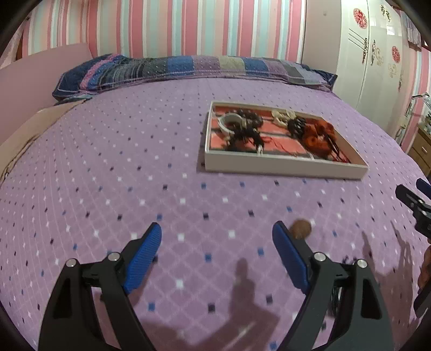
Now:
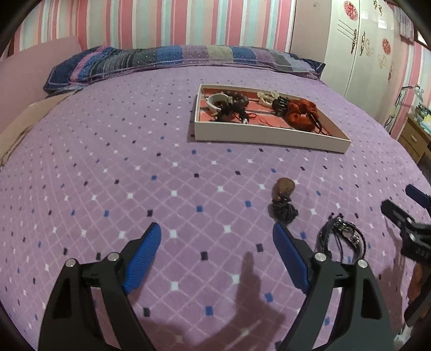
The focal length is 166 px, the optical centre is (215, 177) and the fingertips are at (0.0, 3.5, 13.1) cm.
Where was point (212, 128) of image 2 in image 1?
[225, 159]
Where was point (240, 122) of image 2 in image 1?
[255, 150]
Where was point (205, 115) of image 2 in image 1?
[217, 138]
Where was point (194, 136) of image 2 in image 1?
[204, 166]
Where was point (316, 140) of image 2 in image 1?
[334, 169]
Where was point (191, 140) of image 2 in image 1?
[200, 170]
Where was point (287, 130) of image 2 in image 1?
[305, 160]
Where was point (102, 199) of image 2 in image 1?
[105, 236]
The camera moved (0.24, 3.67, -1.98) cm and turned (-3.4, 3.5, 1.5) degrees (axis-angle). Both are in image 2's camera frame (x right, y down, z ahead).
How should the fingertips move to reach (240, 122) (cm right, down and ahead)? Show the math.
In image 1: (255, 150)
Lens distortion: too large to triangulate
Depth by eye ≈ 29.5 cm
Right of the camera ≈ 4.7 cm
Down from the camera ≈ -10.1 cm
Offset = (right, down, depth) - fingertips = (4.7, -10.1, 29.5) - (0.0, 3.5, 13.1) = (4.7, -13.6, 16.4) cm
Would closing now pinch that exact spot? no
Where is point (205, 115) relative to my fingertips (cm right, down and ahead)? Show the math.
In image 1: (217, 138)
Lens distortion: too large to triangulate
Depth by eye ≈ 33.6 cm
Right of the camera ≈ -2.1 cm
Down from the camera ≈ -13.1 cm
Offset = (right, down, depth) - fingertips = (-2.1, -13.1, 33.6) - (0.0, 3.5, 13.1) = (-2.1, -16.6, 20.5) cm
Would closing now pinch that exact spot? no
